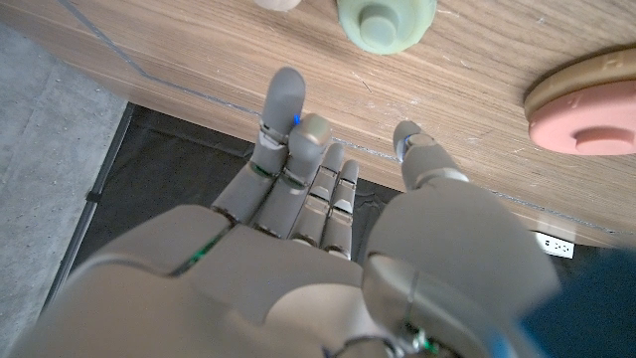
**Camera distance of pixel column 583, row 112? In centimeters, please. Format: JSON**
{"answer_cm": 15.1}

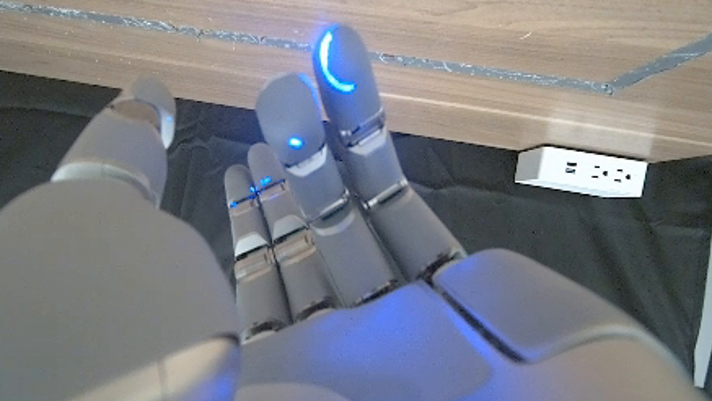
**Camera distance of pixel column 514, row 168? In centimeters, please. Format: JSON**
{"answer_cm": 60.2}

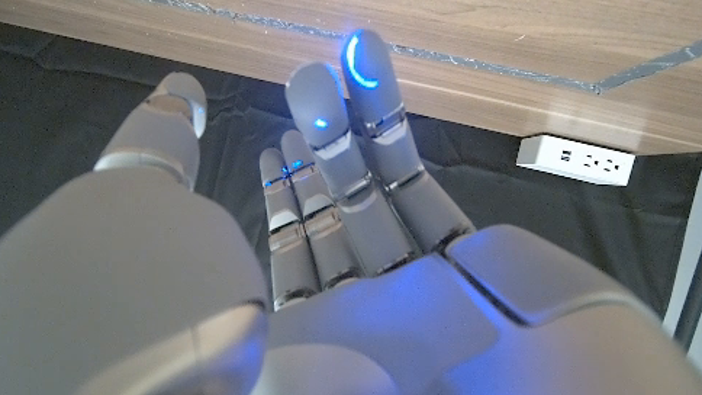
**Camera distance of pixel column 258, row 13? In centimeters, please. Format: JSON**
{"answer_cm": 30.7}

